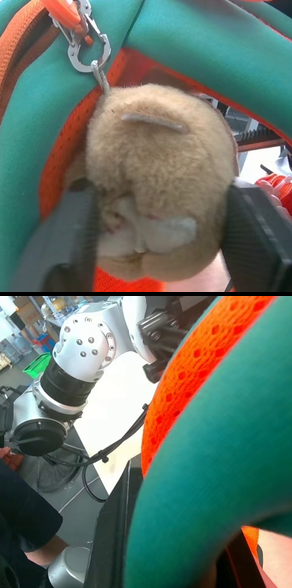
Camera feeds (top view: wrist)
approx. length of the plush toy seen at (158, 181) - 7.1cm
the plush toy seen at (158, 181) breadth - 5.1cm
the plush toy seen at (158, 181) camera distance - 7.8cm
